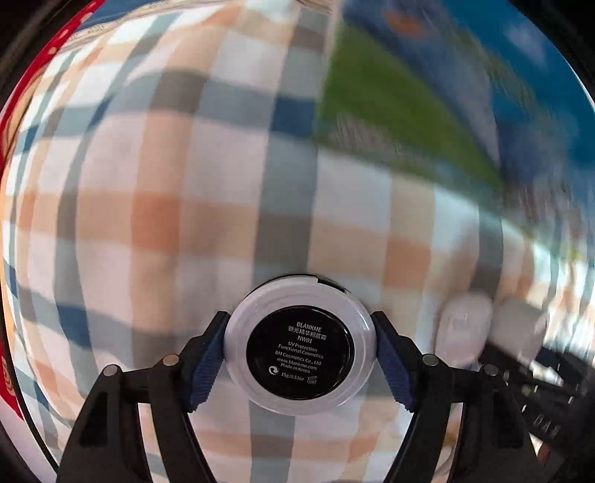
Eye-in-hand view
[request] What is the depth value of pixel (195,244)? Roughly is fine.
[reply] approximately 10 cm
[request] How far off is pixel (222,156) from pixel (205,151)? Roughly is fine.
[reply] approximately 1 cm
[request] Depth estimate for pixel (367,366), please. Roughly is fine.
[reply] approximately 9 cm
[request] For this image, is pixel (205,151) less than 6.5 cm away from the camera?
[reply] no
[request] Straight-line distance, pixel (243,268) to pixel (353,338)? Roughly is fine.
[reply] approximately 6 cm
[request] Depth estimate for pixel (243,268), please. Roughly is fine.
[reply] approximately 11 cm
